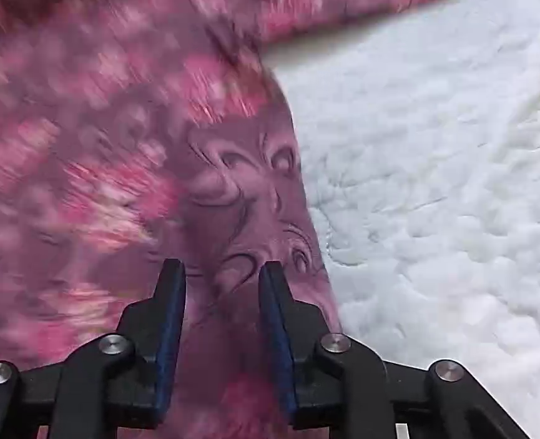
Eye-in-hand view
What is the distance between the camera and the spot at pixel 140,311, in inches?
3.7 in
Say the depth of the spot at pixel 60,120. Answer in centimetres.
21.4 cm
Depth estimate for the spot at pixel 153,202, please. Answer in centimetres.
17.6 cm
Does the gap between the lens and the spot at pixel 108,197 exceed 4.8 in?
yes
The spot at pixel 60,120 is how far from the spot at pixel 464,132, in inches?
9.2 in
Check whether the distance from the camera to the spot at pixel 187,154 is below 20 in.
yes
